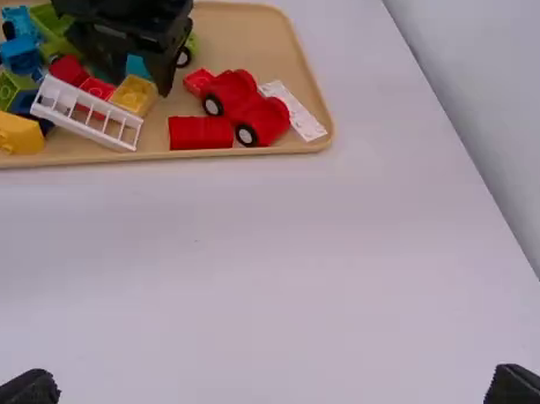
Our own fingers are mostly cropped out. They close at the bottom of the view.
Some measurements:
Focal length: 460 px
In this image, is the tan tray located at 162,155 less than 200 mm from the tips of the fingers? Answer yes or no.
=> No
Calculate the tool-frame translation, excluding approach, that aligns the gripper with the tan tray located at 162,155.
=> 111 mm to the left, 59 mm down
